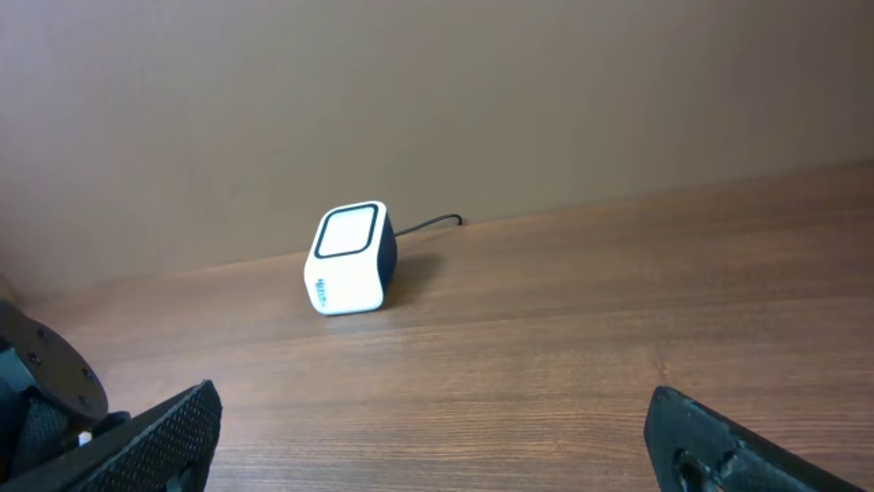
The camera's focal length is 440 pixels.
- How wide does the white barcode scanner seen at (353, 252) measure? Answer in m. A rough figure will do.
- 0.10 m
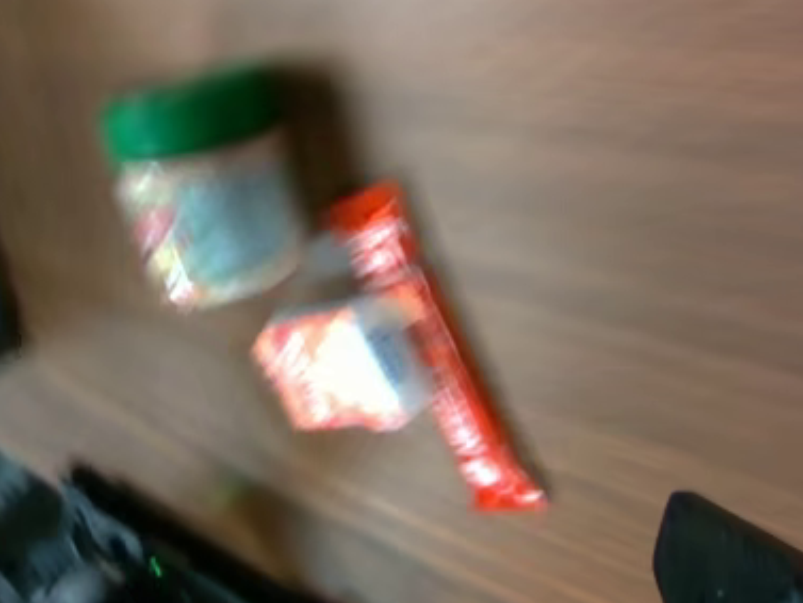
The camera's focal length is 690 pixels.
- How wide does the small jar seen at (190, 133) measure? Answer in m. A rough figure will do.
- 0.07 m
